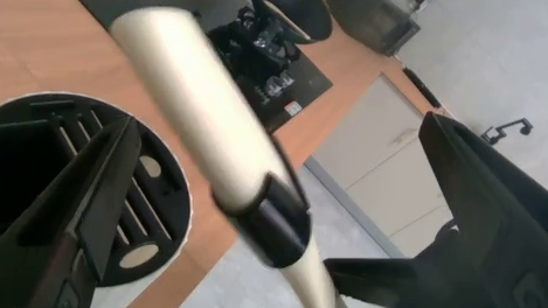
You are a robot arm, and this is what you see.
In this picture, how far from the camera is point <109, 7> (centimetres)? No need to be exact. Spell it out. Seventy centimetres
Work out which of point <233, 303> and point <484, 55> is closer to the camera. Point <233, 303>
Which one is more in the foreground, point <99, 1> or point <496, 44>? Point <99, 1>
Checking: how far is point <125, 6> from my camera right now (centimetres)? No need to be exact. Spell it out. Seventy-two centimetres
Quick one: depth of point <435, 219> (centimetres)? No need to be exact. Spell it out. One hundred ninety-seven centimetres
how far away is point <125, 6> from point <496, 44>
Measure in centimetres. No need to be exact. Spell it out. One hundred seventy-eight centimetres
